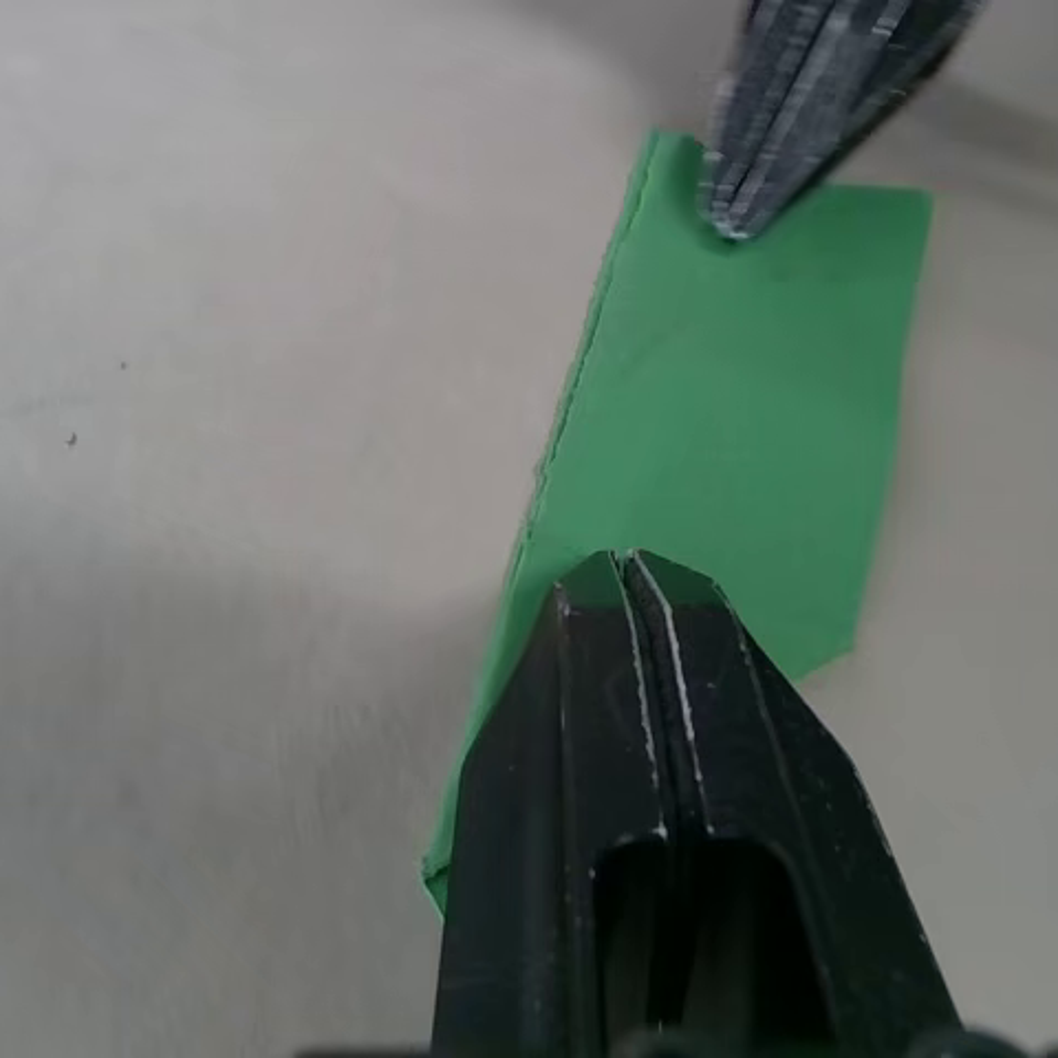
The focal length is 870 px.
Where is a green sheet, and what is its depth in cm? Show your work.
Pixel: (721, 441)
Edge pixels: (551, 435), (879, 511)
Apparent size = √((879 - 551)² + (511 - 435)²) = 337 px
Physical size ≈ 4.6 cm
Depth = focal length × physical size / apparent size = 870 × 4.6 / 337 = 11.9 cm
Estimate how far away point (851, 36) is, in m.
0.12
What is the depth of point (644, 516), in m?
0.11
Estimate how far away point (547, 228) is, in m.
0.13
